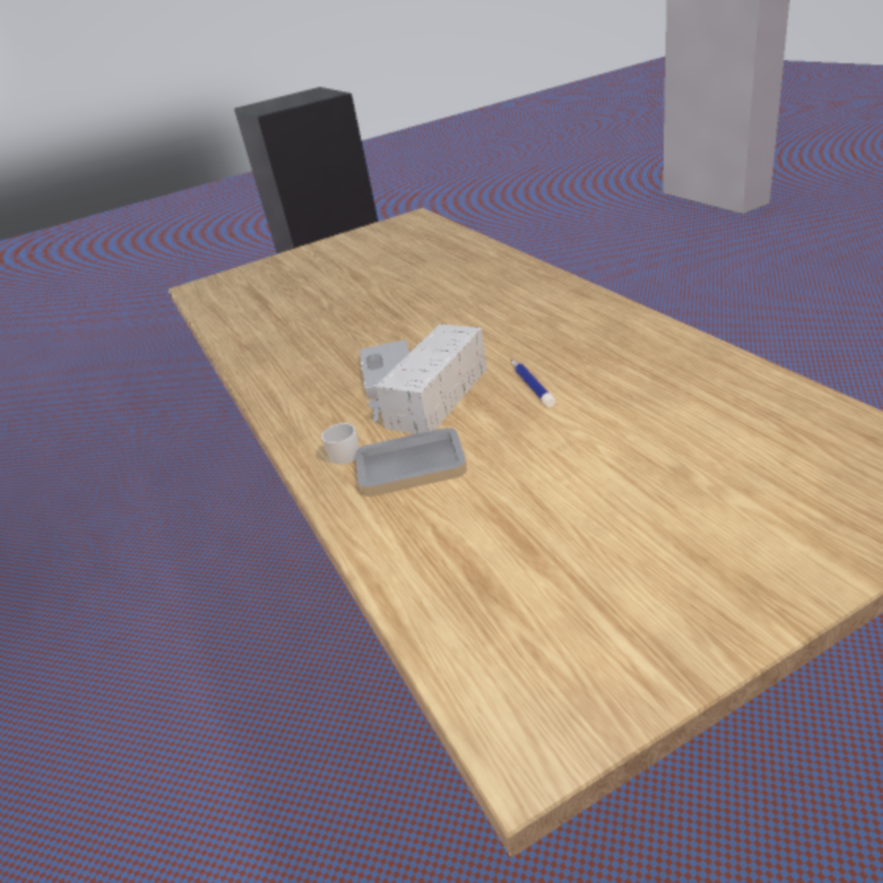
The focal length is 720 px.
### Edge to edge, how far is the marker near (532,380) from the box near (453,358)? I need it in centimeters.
3.4

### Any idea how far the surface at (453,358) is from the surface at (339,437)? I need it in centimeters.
16.9

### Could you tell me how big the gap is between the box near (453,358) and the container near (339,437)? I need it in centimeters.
4.5

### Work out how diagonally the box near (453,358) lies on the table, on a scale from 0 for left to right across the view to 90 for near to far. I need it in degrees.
62

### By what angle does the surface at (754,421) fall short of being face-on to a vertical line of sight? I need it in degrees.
0

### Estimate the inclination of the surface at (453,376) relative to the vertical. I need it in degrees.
0

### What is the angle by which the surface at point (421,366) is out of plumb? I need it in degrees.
90

